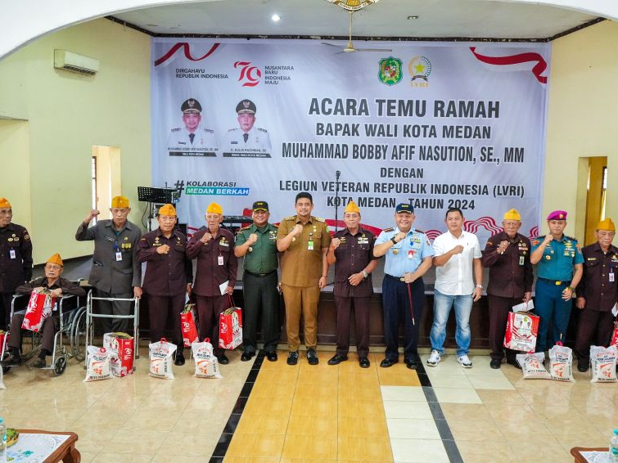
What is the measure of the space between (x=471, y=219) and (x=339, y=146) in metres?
2.53

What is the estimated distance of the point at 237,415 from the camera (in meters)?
4.30

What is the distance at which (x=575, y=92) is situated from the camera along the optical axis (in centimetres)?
881

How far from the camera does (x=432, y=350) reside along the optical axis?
5.54m

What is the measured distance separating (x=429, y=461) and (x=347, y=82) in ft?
23.4

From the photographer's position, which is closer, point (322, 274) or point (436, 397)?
point (436, 397)

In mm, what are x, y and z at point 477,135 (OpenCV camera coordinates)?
(2791, -1592, 9542)

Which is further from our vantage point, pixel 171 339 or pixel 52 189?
pixel 52 189

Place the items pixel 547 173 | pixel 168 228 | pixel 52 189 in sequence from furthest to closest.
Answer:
pixel 547 173
pixel 52 189
pixel 168 228

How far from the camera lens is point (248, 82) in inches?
379

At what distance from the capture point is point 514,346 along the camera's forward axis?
527 cm

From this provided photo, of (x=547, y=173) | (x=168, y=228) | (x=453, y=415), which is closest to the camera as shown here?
(x=453, y=415)

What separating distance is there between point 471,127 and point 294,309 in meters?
5.52

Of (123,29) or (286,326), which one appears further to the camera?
(123,29)

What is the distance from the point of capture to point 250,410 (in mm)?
4396

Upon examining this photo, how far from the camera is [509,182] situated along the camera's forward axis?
31.4 feet

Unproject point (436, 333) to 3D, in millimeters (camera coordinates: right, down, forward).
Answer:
(1225, 977, 5536)

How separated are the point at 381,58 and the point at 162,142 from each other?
3.90m

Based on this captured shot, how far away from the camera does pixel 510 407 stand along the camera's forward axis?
4.50 metres

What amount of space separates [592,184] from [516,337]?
495 cm

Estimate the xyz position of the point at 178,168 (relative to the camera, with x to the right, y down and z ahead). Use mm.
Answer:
(-2188, -1067, 9794)

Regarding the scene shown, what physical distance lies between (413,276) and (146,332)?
280 cm

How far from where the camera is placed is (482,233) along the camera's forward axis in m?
9.69
